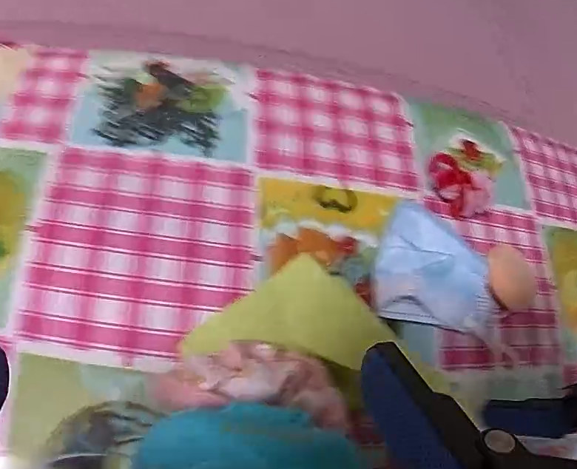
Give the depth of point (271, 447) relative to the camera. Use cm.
13.6 cm
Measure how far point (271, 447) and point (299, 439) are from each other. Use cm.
1.1 cm
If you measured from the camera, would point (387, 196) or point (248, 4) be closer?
Point (387, 196)
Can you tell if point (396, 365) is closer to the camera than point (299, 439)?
Yes
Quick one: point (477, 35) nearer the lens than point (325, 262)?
No
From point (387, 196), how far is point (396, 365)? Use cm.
21.2 cm
